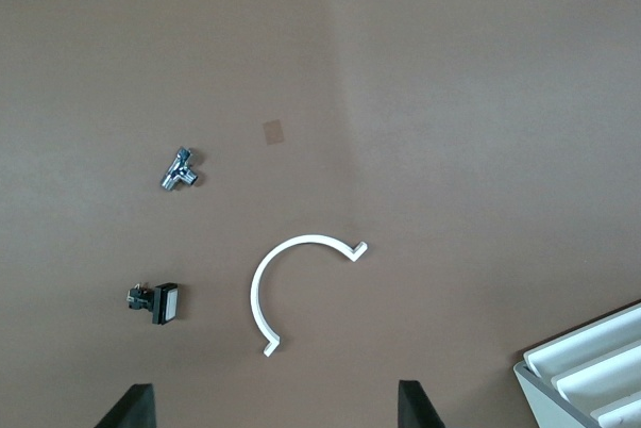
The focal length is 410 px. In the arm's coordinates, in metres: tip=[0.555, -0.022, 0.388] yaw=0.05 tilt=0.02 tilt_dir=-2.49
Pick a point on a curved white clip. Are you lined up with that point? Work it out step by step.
Curved white clip: at (304, 240)
Spot straight below the gripper: (301, 252)
Gap right in the picture ~ 0.005 m
Gap up in the picture ~ 0.018 m
Picture right, in the arm's axes = (cos(yaw), sin(yaw)) = (cos(0.05), sin(0.05)) = (0.999, 0.050)
Picture up, in the arm's axes = (-sin(yaw), cos(yaw)) = (-0.050, 0.999)
Move = gap right * picture right + gap up * picture up = 0.005 * (0.999, 0.050) + 0.018 * (-0.050, 0.999) = (0.004, 0.018) m
New position = tip + move = (0.555, -0.022) + (0.004, 0.018) = (0.559, -0.004) m
Distance to move = sqrt(0.004**2 + 0.018**2) = 0.018 m
Lined up (within 0.02 m)? 0.018 < 0.02, so yes
